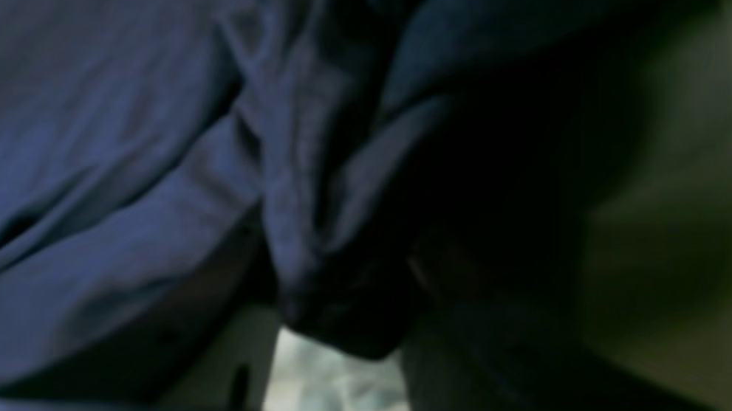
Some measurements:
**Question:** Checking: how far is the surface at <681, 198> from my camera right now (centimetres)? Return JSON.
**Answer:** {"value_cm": 9.8}

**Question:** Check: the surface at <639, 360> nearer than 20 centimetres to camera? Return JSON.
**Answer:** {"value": true}

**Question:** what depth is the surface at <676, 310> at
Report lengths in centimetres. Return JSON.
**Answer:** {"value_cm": 9.8}

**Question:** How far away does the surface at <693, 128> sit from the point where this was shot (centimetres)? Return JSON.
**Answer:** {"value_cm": 9.7}

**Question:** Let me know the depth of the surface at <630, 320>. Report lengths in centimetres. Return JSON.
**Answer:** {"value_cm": 10.2}

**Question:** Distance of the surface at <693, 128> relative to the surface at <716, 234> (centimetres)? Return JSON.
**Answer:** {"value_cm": 2.4}

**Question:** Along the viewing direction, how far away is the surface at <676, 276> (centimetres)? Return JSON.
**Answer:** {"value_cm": 9.8}

